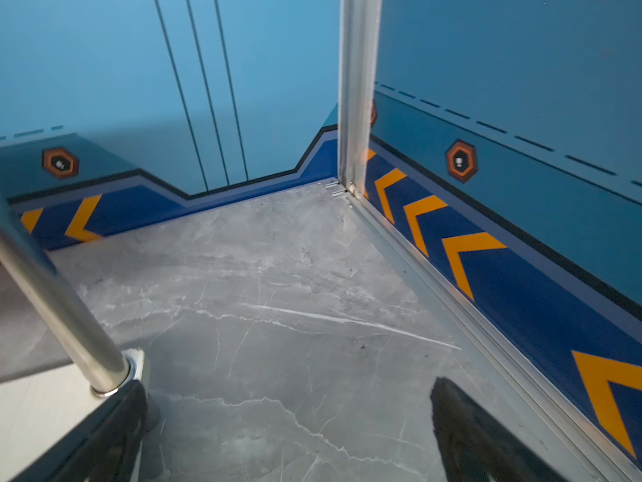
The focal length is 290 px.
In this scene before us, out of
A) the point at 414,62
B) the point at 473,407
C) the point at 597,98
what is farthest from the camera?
the point at 414,62

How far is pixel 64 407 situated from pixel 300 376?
0.593 ft

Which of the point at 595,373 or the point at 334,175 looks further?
the point at 334,175

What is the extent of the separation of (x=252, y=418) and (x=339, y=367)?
8.9 centimetres

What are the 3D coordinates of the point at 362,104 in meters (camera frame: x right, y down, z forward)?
(0.066, -0.211, 0.482)

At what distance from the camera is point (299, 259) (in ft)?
1.27

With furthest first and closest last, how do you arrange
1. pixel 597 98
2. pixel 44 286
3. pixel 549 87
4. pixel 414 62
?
pixel 414 62, pixel 549 87, pixel 597 98, pixel 44 286

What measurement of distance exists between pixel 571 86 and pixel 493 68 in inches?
2.79

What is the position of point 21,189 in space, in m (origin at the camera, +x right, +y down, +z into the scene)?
(-0.430, -0.068, 0.365)

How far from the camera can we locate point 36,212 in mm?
388

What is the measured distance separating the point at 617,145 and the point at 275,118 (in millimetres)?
395

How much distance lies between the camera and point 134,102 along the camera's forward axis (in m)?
0.37

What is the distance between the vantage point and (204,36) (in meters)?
0.37

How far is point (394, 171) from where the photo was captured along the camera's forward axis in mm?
472

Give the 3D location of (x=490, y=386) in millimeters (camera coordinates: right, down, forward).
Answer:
(143, 116, 274)

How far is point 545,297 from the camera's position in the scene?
311 mm

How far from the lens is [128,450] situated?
0.266 ft

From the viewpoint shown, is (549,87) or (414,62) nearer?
(549,87)

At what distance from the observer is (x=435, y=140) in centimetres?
38.0

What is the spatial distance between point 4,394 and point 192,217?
30.3 cm

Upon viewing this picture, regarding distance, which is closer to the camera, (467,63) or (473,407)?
(473,407)

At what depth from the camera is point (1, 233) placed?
11.4 centimetres

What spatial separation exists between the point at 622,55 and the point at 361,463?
321 millimetres
